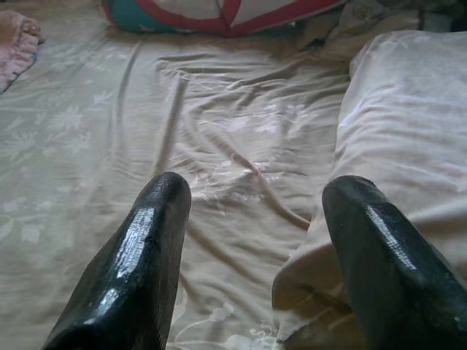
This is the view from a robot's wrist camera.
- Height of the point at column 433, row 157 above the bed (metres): 0.121
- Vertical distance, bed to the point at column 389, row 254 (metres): 0.317
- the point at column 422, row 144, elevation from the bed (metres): 0.117
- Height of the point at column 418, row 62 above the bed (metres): 0.108
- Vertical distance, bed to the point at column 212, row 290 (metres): 0.000
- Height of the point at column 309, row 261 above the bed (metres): 0.085
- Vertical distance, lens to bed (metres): 0.377
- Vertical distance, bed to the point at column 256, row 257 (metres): 0.000
